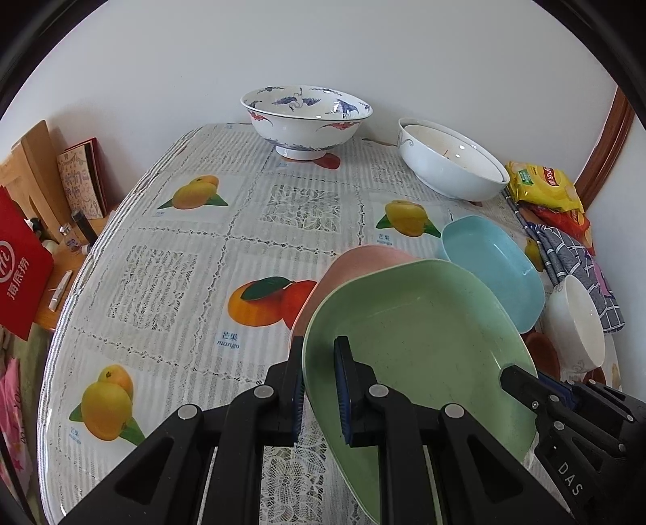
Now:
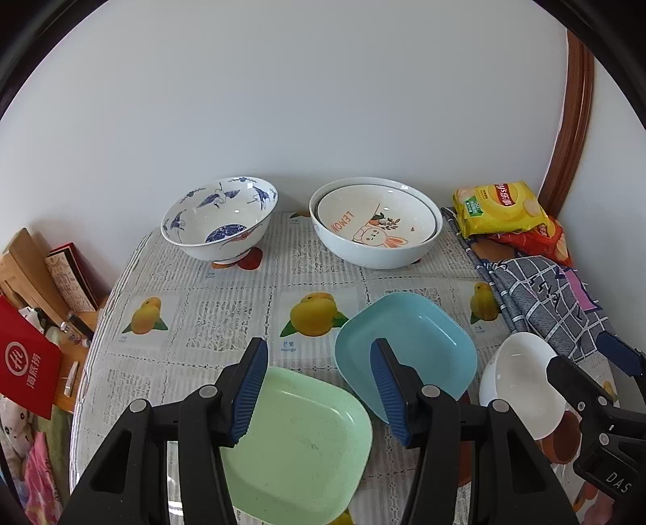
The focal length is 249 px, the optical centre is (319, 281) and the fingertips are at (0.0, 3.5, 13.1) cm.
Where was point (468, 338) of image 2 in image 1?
[535, 272]
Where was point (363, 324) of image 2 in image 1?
[454, 235]
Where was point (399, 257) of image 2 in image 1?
[479, 188]
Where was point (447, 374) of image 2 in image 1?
[520, 301]
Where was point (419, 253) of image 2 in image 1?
[491, 193]
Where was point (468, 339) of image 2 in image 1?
[535, 273]
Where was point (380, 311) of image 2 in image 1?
[467, 229]
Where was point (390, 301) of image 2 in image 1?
[473, 222]
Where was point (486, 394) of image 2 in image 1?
[558, 318]
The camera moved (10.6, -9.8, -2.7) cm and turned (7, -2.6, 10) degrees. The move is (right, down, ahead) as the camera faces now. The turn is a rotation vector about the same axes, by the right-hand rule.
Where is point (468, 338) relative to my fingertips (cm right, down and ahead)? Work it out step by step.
In image 1: (535, 272)
Lens distortion: too large to triangulate
Estimated depth: about 23.9 cm
Right of the camera: about 16.9 cm
Down from the camera: about 6.5 cm
From the fingertips = (right, down, depth) - fingertips = (16.9, 6.5, 23.9) - (0.0, 3.5, 13.1) = (16.9, 3.0, 10.8) cm
Would the fingertips close on that exact spot? no
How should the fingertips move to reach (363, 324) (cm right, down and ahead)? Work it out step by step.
In image 1: (454, 235)
Lens distortion: too large to triangulate
Estimated depth: about 27.4 cm
Right of the camera: about 5.0 cm
Down from the camera: about 4.9 cm
From the fingertips = (right, down, depth) - fingertips = (5.0, 4.9, 27.4) - (0.0, 3.5, 13.1) = (5.0, 1.4, 14.3) cm
Would the fingertips close on that exact spot? no
